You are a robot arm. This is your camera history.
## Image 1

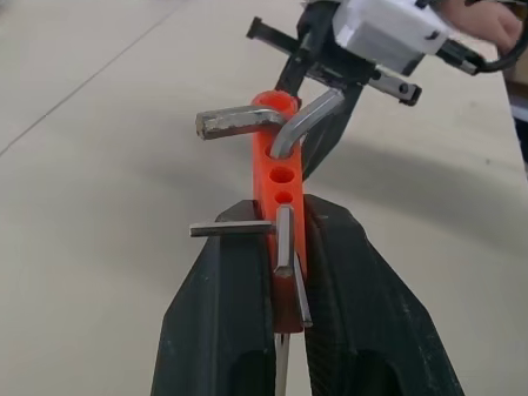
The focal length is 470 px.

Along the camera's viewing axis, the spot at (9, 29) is 44.9 centimeters out.
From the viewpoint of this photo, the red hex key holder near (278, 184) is 8.3 centimeters away.
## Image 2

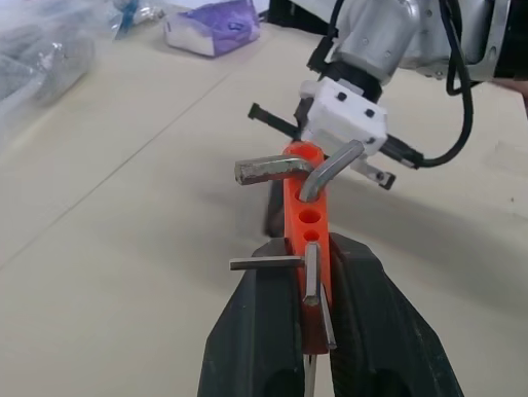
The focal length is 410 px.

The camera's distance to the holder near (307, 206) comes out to 8.6 centimeters.
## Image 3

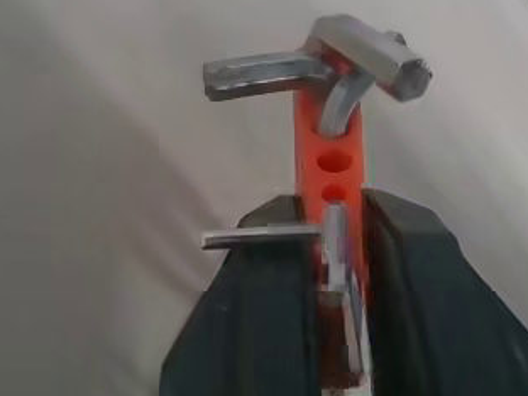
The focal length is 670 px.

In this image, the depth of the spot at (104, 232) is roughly 10.8 centimeters.
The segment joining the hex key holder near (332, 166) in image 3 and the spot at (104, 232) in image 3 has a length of 3.8 centimeters.
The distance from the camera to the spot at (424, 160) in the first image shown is 40.1 centimeters.
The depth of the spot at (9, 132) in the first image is 33.9 centimeters.
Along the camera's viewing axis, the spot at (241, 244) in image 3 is 8.4 centimeters out.
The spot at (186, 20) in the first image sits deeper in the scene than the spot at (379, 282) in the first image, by 45.7 centimeters.
